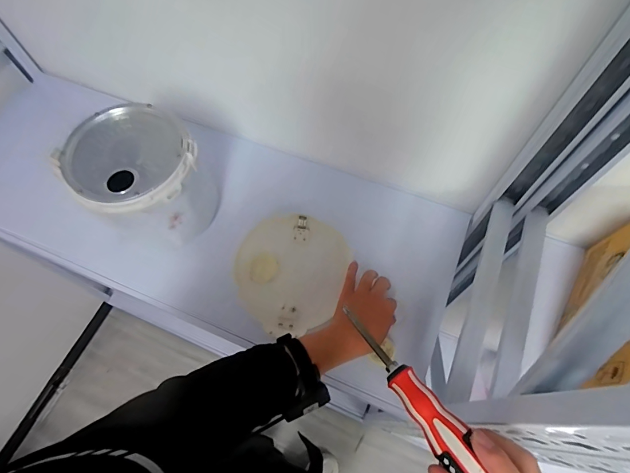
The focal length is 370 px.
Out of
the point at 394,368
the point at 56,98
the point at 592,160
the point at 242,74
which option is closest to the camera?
the point at 394,368

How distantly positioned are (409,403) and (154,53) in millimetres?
1287

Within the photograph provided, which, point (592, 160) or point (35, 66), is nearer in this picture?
point (592, 160)

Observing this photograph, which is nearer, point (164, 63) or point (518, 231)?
point (518, 231)

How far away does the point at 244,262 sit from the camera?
63.9 cm

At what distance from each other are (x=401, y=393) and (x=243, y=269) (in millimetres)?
399

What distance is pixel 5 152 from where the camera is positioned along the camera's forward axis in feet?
3.230

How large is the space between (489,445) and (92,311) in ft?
5.741

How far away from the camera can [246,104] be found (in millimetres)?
1532

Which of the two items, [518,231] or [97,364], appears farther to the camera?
[97,364]

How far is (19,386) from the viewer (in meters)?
1.397

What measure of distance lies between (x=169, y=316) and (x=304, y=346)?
4.966ft

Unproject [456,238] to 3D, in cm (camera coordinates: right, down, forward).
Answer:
(27.3, 0.5, 70.8)

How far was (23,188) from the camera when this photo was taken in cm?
111.0

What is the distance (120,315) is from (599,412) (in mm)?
1957

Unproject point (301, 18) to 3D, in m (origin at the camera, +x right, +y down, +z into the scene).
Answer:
(-0.048, -0.789, 1.351)

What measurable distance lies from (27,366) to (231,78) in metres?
1.352

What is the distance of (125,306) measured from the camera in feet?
5.610

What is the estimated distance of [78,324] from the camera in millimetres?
1527

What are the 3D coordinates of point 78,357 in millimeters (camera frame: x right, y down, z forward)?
(-1095, 561, 1666)

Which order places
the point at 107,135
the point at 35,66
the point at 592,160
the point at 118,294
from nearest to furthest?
1. the point at 592,160
2. the point at 107,135
3. the point at 35,66
4. the point at 118,294

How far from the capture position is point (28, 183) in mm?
1108

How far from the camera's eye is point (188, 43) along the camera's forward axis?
1253 millimetres
